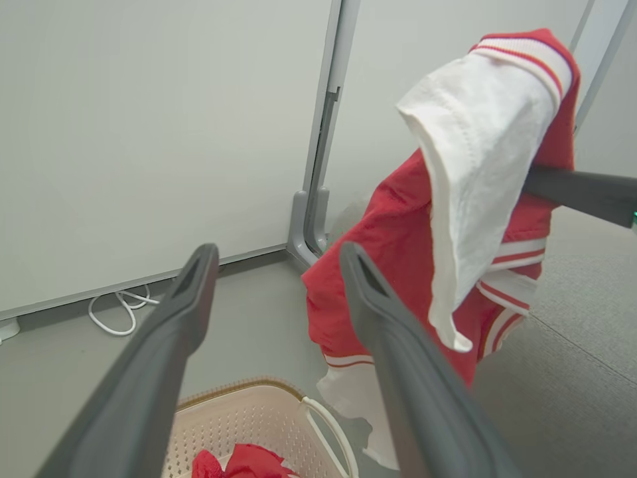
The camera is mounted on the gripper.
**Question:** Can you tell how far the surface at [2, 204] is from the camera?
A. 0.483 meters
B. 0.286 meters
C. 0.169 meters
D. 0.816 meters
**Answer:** A. 0.483 meters

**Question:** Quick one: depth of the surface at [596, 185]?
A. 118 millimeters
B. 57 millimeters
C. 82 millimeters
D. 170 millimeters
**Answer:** D. 170 millimeters

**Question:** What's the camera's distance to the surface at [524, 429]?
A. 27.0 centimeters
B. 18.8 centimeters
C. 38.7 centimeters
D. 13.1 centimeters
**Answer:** C. 38.7 centimeters

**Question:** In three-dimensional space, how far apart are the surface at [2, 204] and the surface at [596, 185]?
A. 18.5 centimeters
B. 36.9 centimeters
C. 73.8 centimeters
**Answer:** C. 73.8 centimeters

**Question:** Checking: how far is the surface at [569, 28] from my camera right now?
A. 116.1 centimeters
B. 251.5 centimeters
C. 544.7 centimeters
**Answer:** A. 116.1 centimeters

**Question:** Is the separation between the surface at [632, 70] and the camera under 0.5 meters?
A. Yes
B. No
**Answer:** B. No

